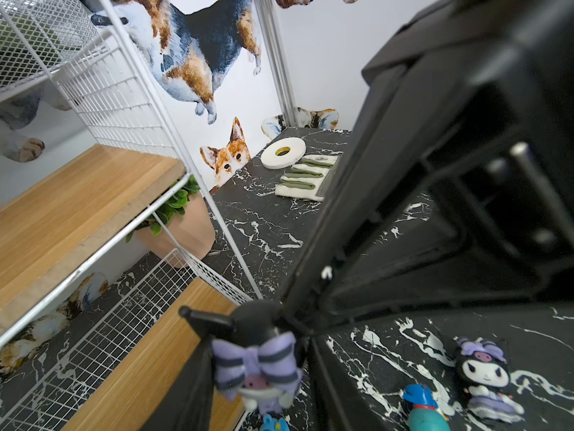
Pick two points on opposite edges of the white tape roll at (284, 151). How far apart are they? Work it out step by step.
Physical size ≈ 12.0 cm
Edges: (261, 162), (305, 144)
Size in pixels = sqrt((305 - 261)^2 + (162 - 144)^2) = 48 px
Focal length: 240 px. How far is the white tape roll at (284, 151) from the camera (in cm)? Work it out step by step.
Depth = focal length * physical size / size in pixels = 240 * 12.0 / 48 = 60.0 cm
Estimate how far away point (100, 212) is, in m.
0.14
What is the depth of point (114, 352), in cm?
37.4
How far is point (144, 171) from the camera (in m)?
0.16
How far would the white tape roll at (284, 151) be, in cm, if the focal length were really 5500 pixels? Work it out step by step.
Depth = focal length * physical size / size in pixels = 5500 * 12.0 / 48 = 1375.0 cm
